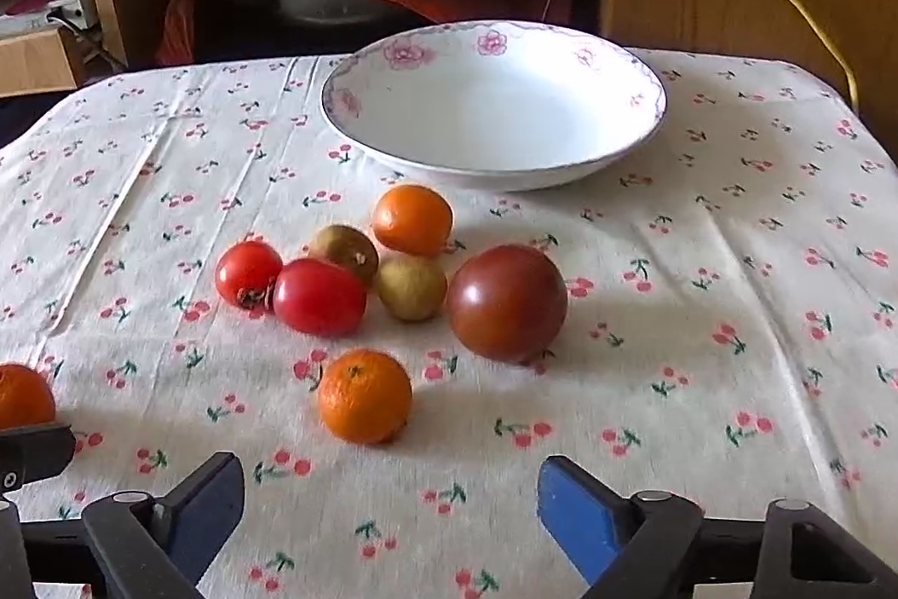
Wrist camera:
Quick check: width of the dark tomato near column 505, row 301? No need to be exact.
My estimate is 4cm.
Checking: how far is the lone tangerine near column 9, row 398 from my camera right now? No need to be exact.
Close to 19cm.
distance from camera to the dark tomato near column 505, row 301? No need to be exact.
About 21cm from the camera.
Where along the depth axis is the empty white bowl near column 494, row 105, counting from the camera? No need to be exact.
It's 35cm away.
